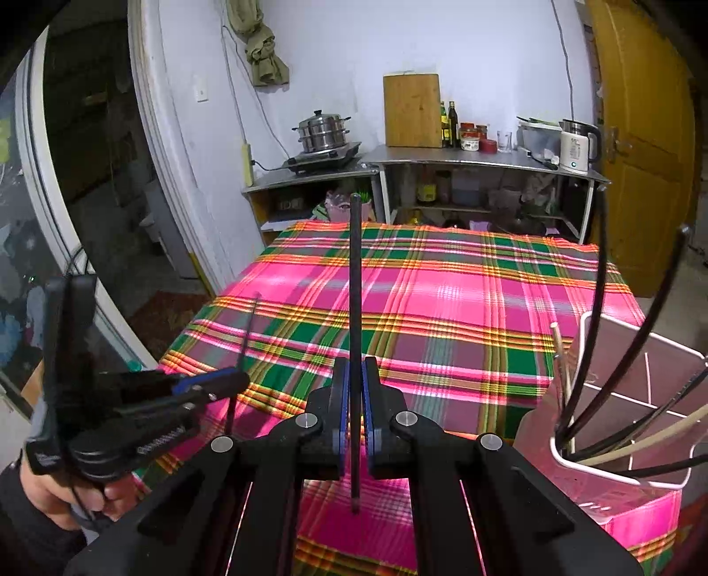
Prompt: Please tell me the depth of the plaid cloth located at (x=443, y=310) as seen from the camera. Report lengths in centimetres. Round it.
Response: 34

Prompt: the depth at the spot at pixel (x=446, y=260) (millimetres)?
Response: 435

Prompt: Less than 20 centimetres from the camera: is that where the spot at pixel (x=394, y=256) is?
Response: No.

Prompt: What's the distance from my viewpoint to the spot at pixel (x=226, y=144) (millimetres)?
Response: 1102

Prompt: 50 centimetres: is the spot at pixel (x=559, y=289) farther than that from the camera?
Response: No.

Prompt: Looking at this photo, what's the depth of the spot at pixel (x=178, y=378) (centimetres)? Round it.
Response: 17

